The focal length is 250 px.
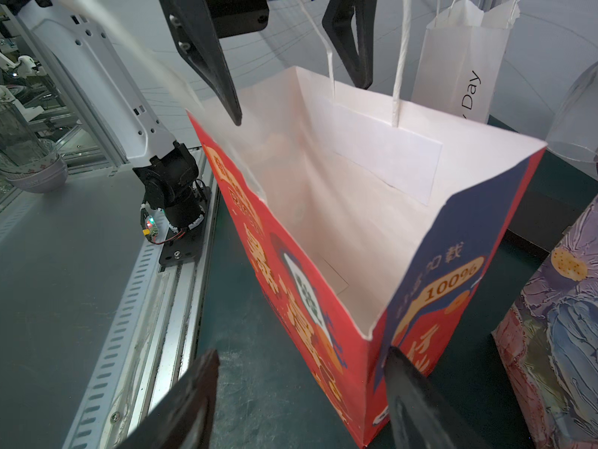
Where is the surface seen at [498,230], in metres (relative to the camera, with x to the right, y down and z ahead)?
(0.097, 0.003, 0.123)

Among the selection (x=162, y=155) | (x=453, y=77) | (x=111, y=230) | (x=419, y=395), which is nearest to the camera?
(x=419, y=395)

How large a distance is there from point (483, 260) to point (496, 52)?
282mm

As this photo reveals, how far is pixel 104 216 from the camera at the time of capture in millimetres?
554

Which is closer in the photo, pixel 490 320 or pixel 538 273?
pixel 538 273

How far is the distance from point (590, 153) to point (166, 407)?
43.5 cm

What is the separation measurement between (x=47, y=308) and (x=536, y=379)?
2.131ft

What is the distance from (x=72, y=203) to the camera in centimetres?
59.9

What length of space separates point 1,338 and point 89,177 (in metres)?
0.423

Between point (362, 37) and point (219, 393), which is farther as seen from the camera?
point (219, 393)

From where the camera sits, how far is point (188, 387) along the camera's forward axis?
7.3 centimetres

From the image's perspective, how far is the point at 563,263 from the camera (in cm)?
20.9

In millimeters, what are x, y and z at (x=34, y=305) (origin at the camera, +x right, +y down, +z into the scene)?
(-432, 123, 410)

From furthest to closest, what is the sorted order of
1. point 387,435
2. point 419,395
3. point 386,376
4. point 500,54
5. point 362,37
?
point 500,54 → point 387,435 → point 362,37 → point 386,376 → point 419,395

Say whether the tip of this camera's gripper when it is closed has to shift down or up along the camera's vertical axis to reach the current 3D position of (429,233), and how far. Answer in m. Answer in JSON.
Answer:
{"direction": "up", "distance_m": 0.046}

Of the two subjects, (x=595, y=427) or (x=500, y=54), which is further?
(x=500, y=54)

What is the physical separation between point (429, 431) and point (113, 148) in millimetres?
843

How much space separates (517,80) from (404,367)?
2.639ft

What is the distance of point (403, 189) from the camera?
19.6 cm

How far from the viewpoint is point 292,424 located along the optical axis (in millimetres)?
276

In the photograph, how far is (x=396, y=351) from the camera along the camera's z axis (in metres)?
0.092

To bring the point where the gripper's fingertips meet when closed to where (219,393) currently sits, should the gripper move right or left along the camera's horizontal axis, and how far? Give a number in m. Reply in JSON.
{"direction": "left", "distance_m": 0.095}

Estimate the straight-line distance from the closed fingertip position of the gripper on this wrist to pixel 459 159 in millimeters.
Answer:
139

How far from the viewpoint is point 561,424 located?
215mm

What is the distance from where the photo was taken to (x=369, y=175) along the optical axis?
21.9 cm

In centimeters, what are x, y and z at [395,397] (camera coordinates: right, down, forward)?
(3.3, 5.4, 8.6)

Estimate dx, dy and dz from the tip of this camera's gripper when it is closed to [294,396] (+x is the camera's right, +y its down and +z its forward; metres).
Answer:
(-0.005, 0.135, 0.197)
